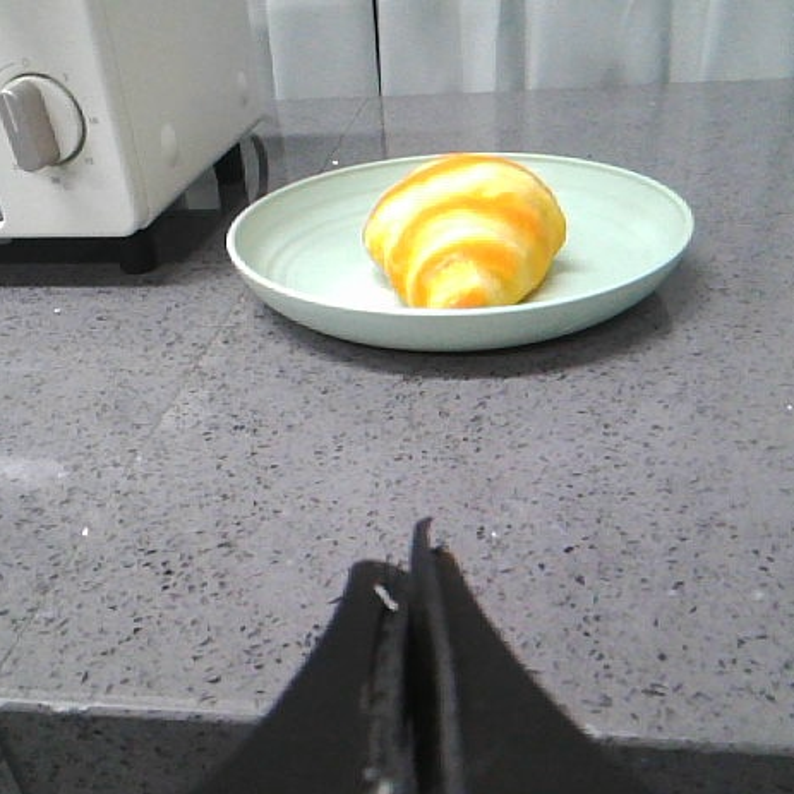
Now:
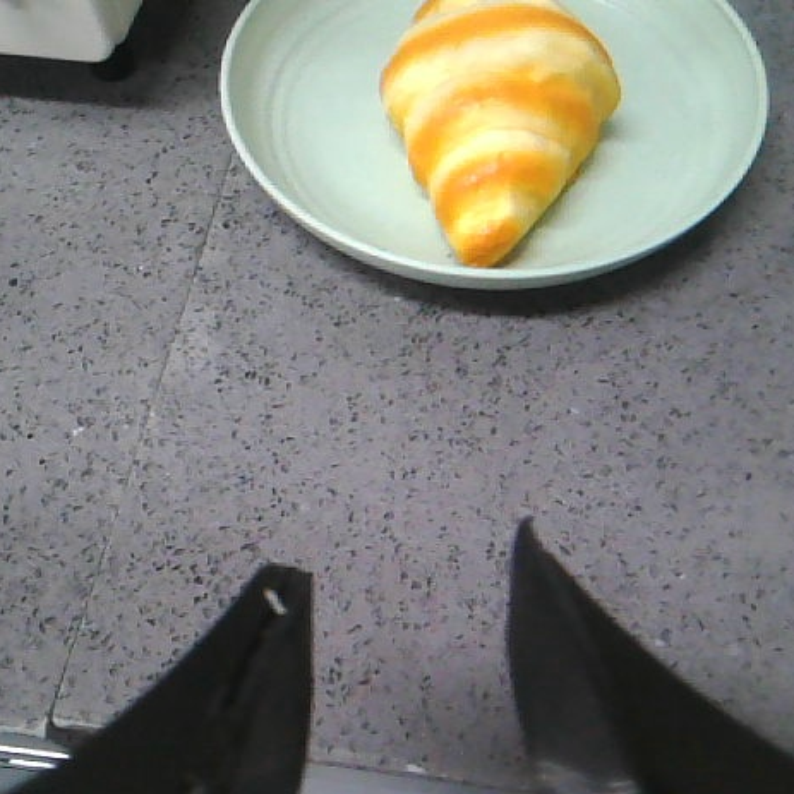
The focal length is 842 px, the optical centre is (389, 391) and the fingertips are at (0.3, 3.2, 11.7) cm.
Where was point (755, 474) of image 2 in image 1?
[747, 463]
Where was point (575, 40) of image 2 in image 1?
[520, 173]
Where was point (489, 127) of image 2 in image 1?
[453, 228]
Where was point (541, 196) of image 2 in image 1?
[504, 280]
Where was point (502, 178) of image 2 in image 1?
[467, 258]
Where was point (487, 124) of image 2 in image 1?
[452, 226]
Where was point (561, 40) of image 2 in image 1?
[509, 172]
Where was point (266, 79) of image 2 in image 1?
[269, 253]
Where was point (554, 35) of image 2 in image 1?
[502, 168]
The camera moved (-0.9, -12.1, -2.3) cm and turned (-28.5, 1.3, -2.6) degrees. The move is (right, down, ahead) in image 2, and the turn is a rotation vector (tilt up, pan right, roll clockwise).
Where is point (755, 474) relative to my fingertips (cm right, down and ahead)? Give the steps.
Same point in image 1: (747, 463)
Lens distortion: small
With the camera's turn undone = (747, 463) rotated by (28.5, -1.3, 2.6) degrees = (759, 43)
Shift in y = 43 - 474 = -431 px
Pixels from centre = 43 - 391 = -348 px
Depth = (focal length · move down - pixels from centre · move ahead) / shift = (842 · (-12.1) - (-348) · (-2.3)) / (-431) = (-10188.2 - 800.4) / (-431) = -10988.6 / (-431) = 25.5 cm
Right of the camera = (x - centre x) · depth / focal length = (755 - 389) · 25.5 / 842 = 11.1 cm
Down from the camera = (y - centre y) · depth / focal length = (474 - 391) · 25.5 / 842 = 2.5 cm
Offset = (right, down, depth) - fingertips = (11.1, 2.5, 25.5) - (0.3, 3.2, 11.7) = (10.8, -0.7, 13.8) cm
Between the fingers? no
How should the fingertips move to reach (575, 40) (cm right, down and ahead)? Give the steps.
Same point in image 1: (520, 173)
Lens distortion: small
With the camera's turn undone = (520, 173) rotated by (28.5, -1.3, 2.6) degrees = (563, -383)
Shift in y = -383 - 40 = -423 px
Pixels from centre = -383 - 391 = -774 px
Depth = (focal length · move down - pixels from centre · move ahead) / shift = (842 · (-12.1) - (-774) · (-2.3)) / (-423) = (-10188.2 - 1780.2) / (-423) = -11968.4 / (-423) = 28.3 cm
Right of the camera ≈ 6.2 cm
Down from the camera ≈ -11.7 cm
Offset = (right, down, depth) - fingertips = (6.2, -11.7, 28.3) - (0.3, 3.2, 11.7) = (5.9, -14.9, 16.6) cm
Between the fingers? no
